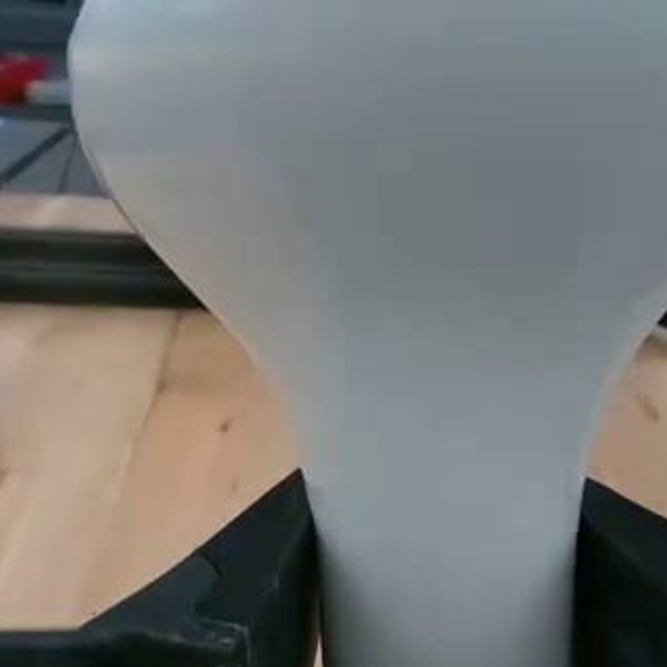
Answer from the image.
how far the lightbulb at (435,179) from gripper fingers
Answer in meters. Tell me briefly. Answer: From the end effector fingertips to the lightbulb at (435,179) it is 0.061 m.
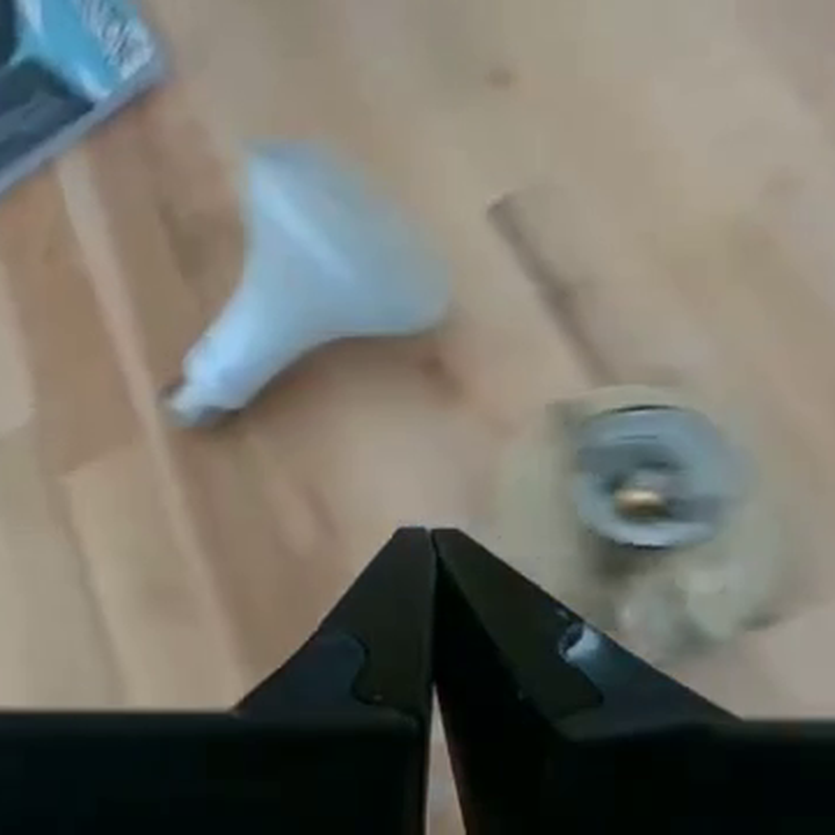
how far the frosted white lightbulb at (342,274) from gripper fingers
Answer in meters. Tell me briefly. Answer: From the end effector fingertips to the frosted white lightbulb at (342,274) it is 0.167 m.
